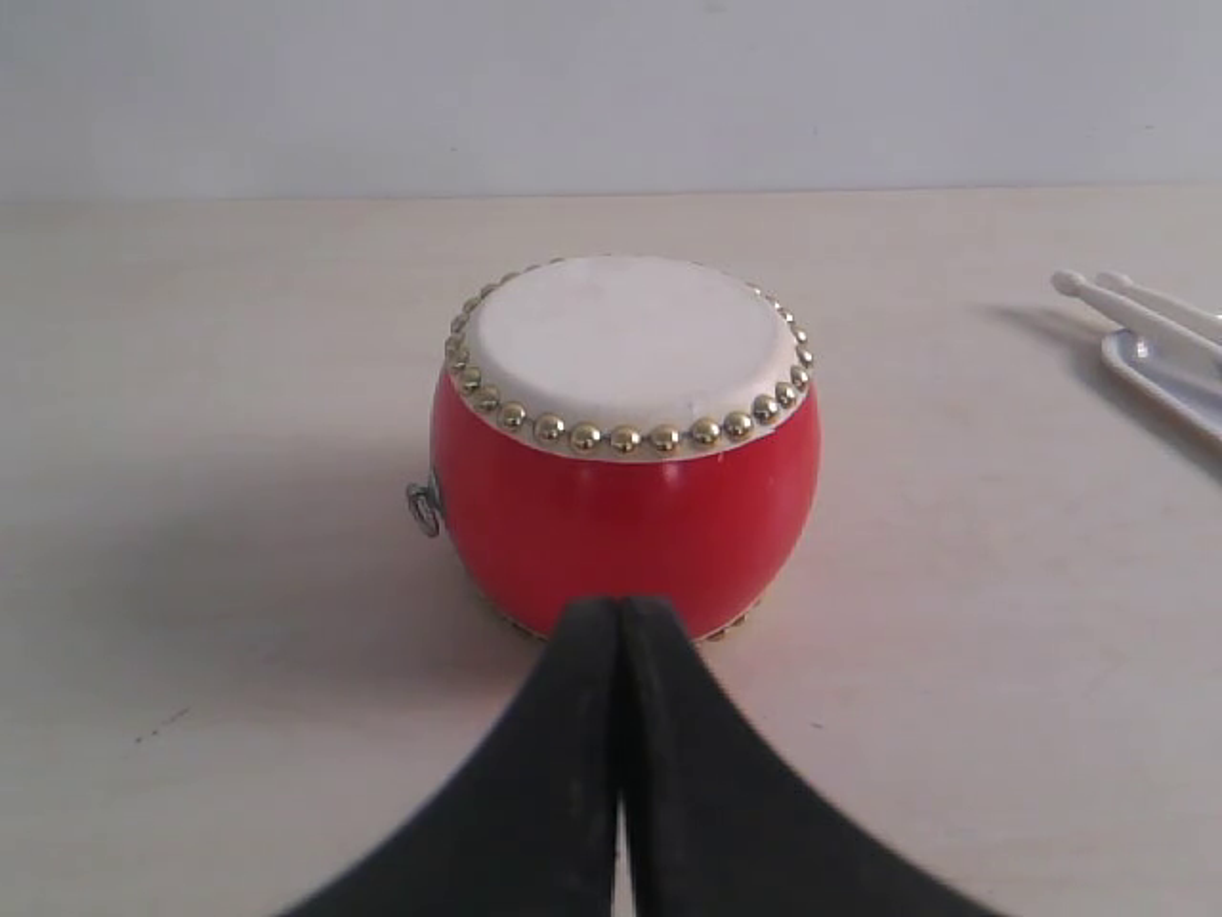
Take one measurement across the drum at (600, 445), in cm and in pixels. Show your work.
True size ≈ 13.3 cm
Edge pixels: (431, 444), (820, 448)
Size in pixels = sqrt((820 - 431)^2 + (448 - 444)^2) = 389 px
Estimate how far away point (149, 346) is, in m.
0.50
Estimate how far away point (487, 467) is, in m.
0.29
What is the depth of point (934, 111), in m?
0.66
